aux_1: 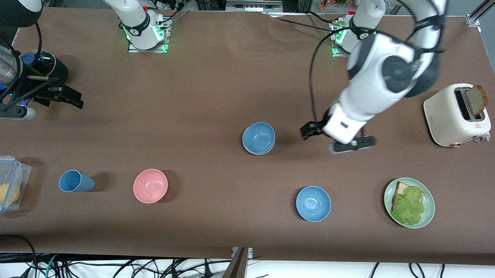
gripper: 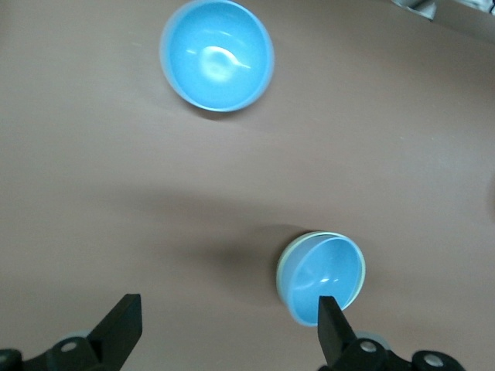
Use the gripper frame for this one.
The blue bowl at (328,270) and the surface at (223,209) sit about 0.19 m from each other.
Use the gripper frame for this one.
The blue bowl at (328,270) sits 0.47 m from the camera.
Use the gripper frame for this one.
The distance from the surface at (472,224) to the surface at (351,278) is 0.26 m.
